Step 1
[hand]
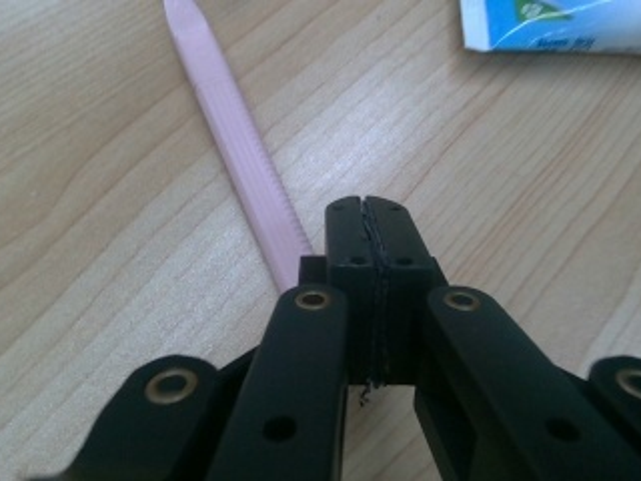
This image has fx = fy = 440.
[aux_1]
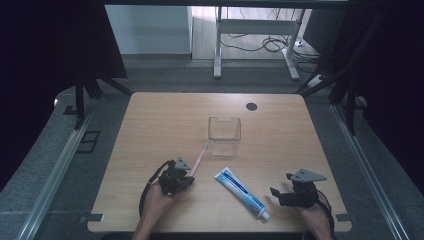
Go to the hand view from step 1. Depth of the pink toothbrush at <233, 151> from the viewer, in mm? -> 127
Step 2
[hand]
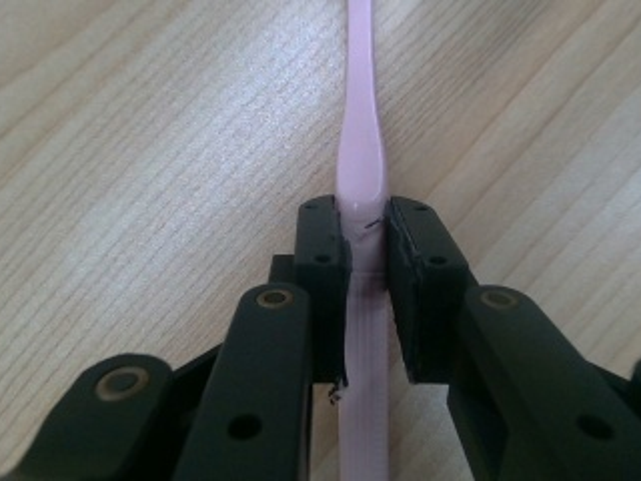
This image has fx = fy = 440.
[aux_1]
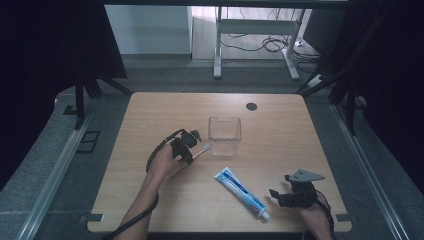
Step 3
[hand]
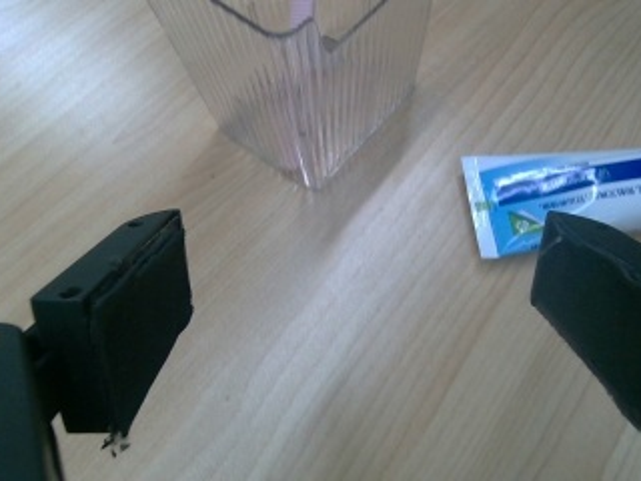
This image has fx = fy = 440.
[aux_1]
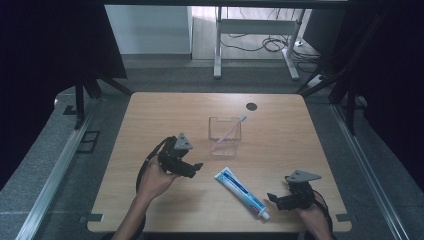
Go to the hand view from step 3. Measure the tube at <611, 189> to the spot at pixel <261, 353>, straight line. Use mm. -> 179
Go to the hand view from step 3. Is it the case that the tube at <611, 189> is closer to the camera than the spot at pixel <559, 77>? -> Yes.
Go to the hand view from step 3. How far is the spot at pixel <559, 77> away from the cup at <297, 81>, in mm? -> 185
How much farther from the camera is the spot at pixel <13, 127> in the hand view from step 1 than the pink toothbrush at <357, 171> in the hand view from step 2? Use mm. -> 34
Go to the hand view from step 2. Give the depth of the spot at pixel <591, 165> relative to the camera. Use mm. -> 110
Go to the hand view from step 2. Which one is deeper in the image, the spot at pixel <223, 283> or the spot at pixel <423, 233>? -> spot at pixel <223, 283>
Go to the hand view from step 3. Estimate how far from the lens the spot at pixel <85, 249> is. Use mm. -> 238
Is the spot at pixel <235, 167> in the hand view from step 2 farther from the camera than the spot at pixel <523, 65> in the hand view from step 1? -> No.
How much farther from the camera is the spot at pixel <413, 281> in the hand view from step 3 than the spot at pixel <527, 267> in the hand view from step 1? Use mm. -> 87
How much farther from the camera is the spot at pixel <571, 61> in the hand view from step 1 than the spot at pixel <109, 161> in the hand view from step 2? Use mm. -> 36
